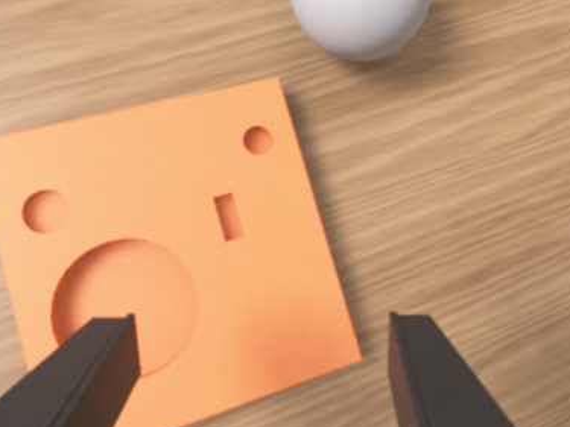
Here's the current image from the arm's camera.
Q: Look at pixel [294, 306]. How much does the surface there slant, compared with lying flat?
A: Approx. 0°.
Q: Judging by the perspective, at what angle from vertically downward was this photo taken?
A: Approx. 12°.
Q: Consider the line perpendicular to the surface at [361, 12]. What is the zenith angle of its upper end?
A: Approx. 49°.
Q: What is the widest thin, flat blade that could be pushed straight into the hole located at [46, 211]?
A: Approx. 1.1cm.
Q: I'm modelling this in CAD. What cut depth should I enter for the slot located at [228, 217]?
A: Approx. 0.4cm.
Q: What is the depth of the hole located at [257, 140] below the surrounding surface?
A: Approx. 0.5cm.
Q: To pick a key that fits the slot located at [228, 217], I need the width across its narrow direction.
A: Approx. 0.5cm.
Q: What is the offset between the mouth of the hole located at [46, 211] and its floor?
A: Approx. 0.3cm.
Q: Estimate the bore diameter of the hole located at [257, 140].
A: Approx. 0.8cm.
